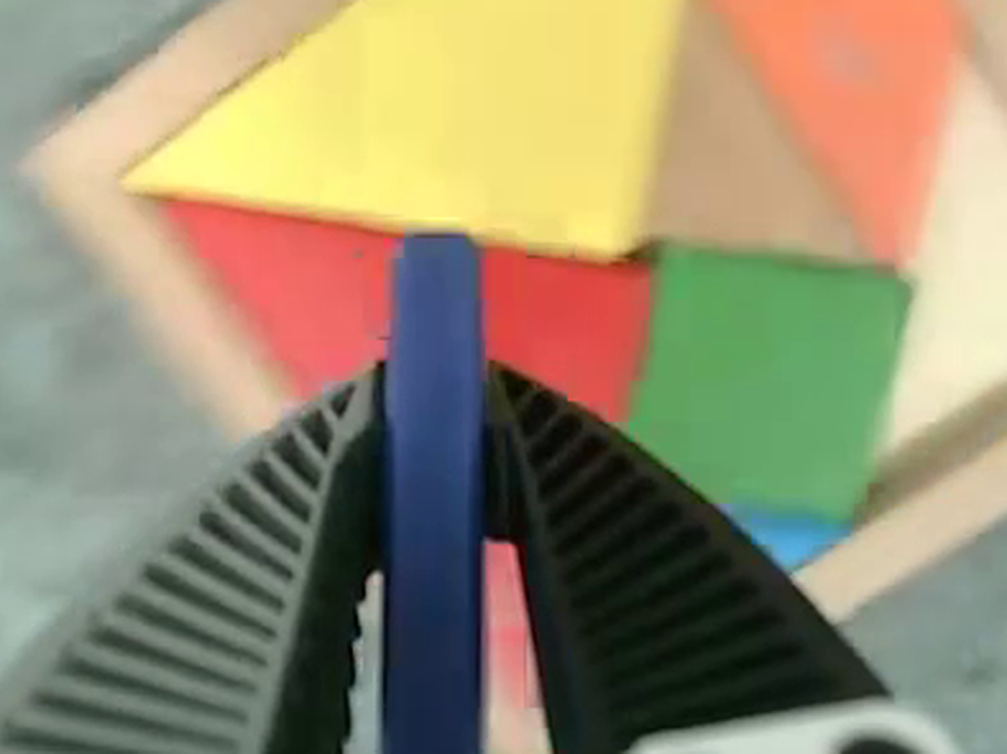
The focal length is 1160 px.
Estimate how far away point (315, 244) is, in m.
0.141
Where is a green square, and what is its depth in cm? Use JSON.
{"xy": [762, 392], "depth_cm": 14.5}
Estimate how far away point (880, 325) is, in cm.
14.1
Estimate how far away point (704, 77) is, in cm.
12.8
